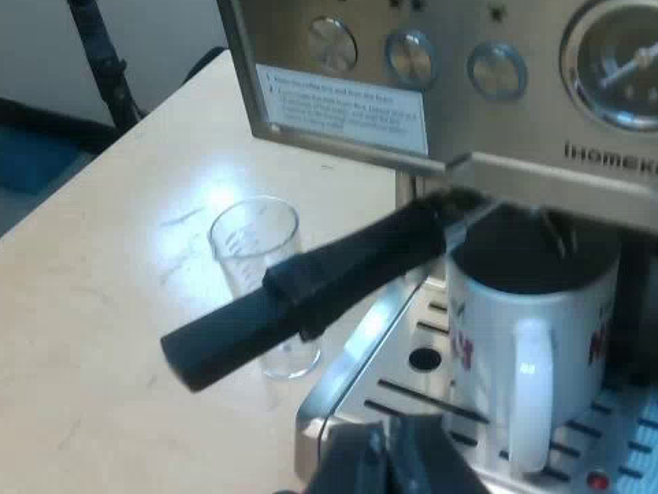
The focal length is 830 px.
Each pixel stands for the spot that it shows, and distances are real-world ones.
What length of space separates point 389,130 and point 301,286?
67mm

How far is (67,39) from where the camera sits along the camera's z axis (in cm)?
196.9

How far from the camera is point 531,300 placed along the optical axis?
36.0cm

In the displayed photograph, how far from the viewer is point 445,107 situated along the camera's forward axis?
0.284 metres

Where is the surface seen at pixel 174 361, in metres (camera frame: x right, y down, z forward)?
(-0.056, 0.042, 0.305)

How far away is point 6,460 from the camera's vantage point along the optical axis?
20.83 inches

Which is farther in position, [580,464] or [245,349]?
[580,464]

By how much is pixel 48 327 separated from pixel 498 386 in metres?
0.355

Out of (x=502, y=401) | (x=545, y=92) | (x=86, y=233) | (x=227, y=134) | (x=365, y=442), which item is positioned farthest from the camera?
(x=227, y=134)

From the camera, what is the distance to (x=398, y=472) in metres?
0.096

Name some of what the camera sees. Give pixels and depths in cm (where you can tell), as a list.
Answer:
- holder handle [298, 289]: 31.5 cm
- mug [528, 342]: 35.7 cm
- measuring glass [259, 275]
- wooden table [90, 357]: 58.6 cm

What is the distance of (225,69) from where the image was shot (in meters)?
0.866

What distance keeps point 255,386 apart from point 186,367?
0.244 m

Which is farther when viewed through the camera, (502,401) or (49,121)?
(49,121)

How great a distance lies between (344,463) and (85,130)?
2.169 meters

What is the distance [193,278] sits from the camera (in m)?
0.633

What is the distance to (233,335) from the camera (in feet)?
1.018

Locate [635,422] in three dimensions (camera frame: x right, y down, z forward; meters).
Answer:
(0.156, 0.089, 0.415)
